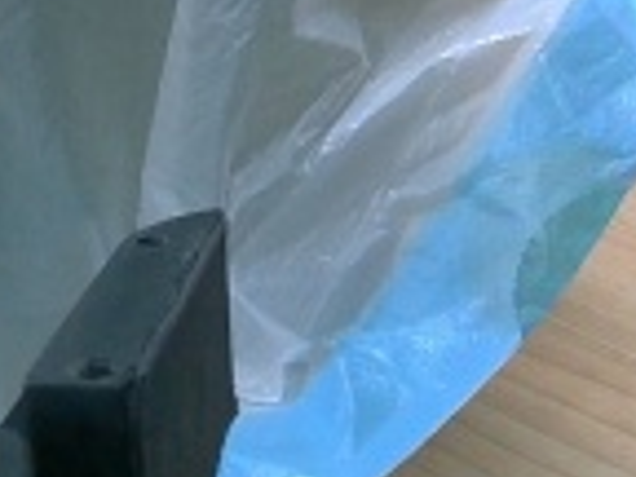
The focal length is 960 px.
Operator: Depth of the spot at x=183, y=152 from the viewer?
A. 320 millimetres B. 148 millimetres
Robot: B
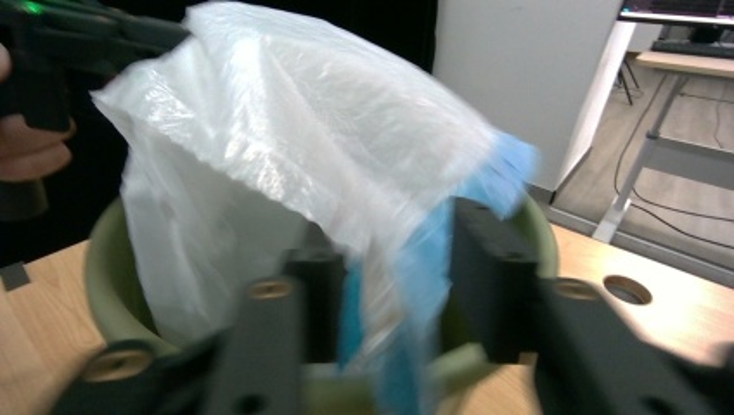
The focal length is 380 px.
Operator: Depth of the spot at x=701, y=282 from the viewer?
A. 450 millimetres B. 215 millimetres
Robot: A
